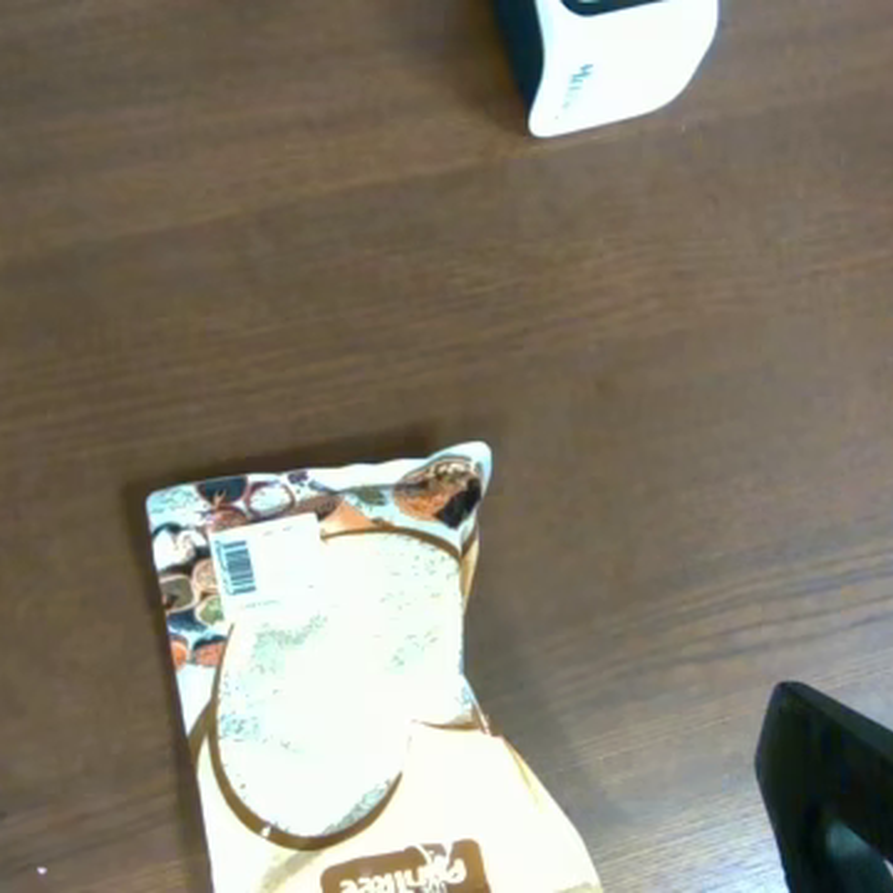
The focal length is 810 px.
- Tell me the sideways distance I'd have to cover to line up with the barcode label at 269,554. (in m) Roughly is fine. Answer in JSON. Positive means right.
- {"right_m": -0.04}
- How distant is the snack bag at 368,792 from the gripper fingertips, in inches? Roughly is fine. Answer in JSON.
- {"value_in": 11}
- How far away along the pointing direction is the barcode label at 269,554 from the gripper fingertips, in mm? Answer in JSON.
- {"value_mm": 230}
